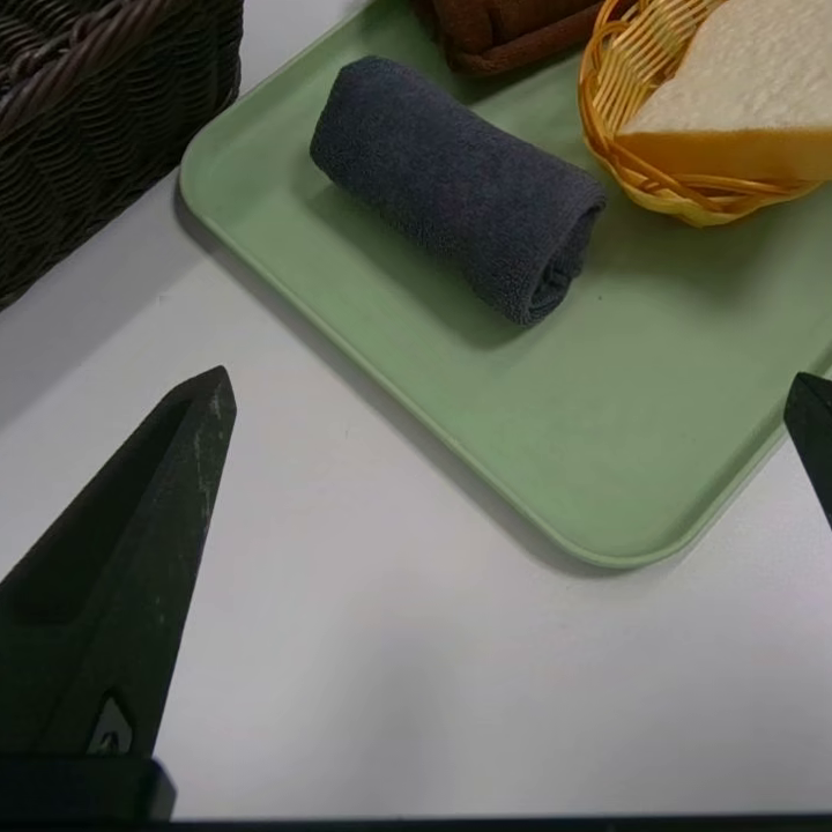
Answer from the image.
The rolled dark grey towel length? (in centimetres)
11.7
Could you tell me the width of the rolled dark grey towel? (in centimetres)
5.1
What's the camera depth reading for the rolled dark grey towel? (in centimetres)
26.6
